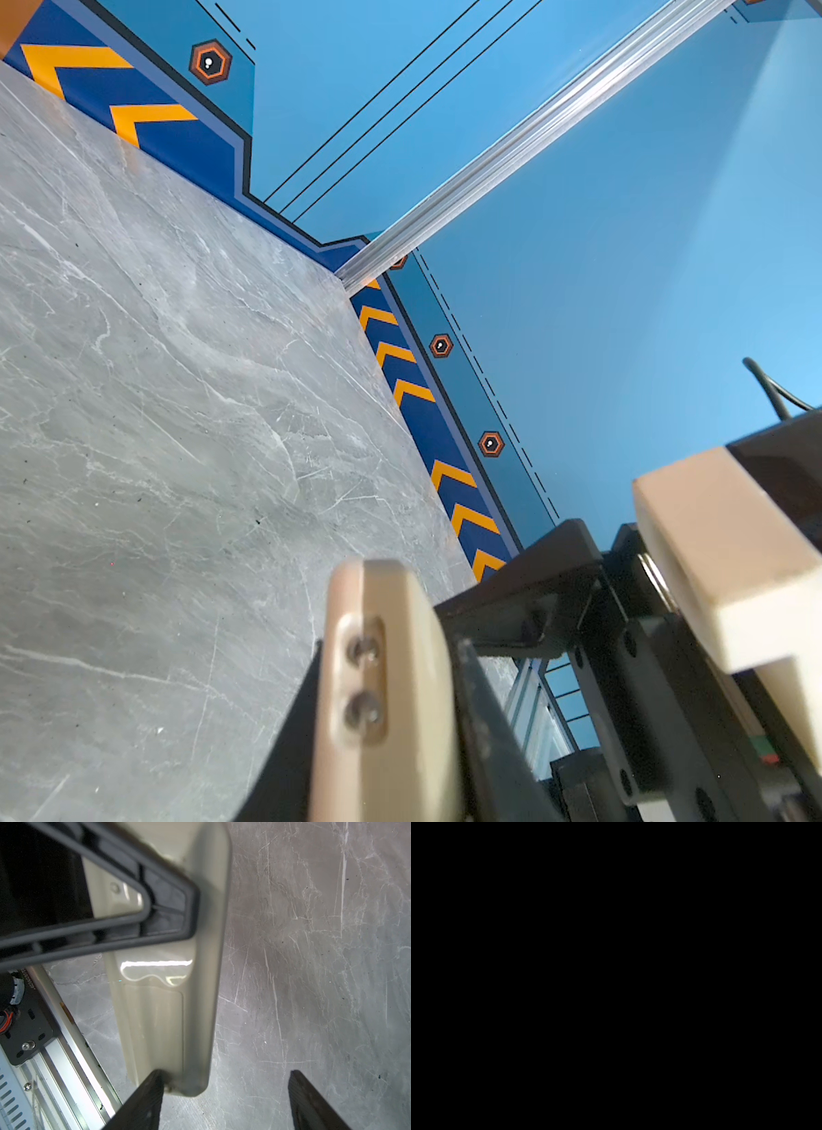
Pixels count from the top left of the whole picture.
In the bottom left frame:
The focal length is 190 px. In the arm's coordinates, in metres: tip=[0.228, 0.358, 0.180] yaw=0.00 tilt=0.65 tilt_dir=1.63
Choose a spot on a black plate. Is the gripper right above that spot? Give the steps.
Black plate: at (28, 1032)
Where the gripper would land: (232, 1035)
Offset right in the image ≈ -0.287 m
Offset up in the image ≈ 0.005 m
Image right, in the arm's axes = (cos(yaw), sin(yaw)) = (cos(0.00), sin(0.00)) = (1.000, 0.000)
Image up, in the arm's axes = (-sin(yaw), cos(yaw)) = (0.000, 1.000)
Move = offset right × image right + offset up × image up = -0.287 × (1.000, 0.000) + 0.005 × (0.000, 1.000) = (-0.287, 0.005) m
Goal = tip + move = (0.228, 0.358) + (-0.287, 0.005) = (-0.059, 0.363) m
Distance to move = √((-0.287)² + 0.005²) = 0.287 m
Lined up (within 0.02 m)? 0.287 ≥ 0.02, so no
